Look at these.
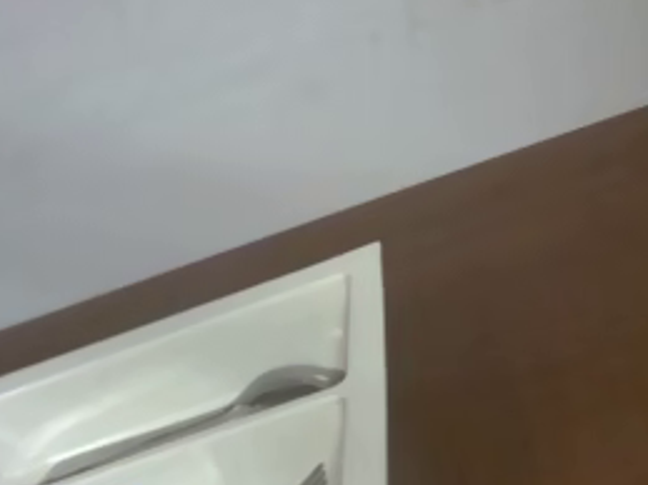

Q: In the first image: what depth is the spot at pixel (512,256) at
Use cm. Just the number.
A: 48.3
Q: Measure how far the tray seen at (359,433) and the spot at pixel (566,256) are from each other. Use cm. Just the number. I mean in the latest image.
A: 18.6
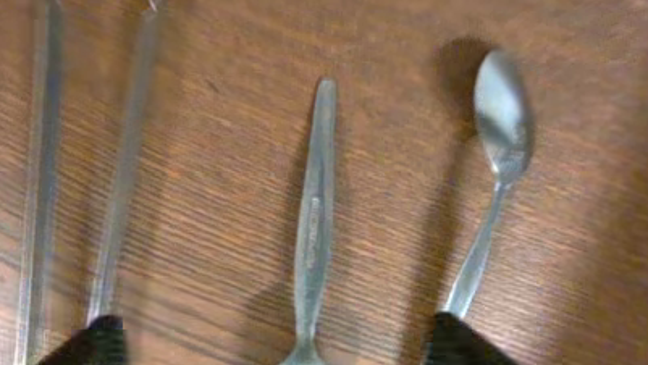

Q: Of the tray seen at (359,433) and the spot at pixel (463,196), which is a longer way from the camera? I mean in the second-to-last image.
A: spot at pixel (463,196)
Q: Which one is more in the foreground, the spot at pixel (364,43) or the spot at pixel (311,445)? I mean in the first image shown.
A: spot at pixel (311,445)
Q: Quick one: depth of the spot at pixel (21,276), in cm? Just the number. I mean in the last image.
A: 18.5
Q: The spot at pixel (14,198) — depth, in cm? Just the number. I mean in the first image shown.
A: 67.2
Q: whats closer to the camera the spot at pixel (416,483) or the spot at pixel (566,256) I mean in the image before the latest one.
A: spot at pixel (416,483)
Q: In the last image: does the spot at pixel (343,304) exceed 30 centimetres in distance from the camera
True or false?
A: false
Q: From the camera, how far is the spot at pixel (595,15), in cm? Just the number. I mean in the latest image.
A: 18.1
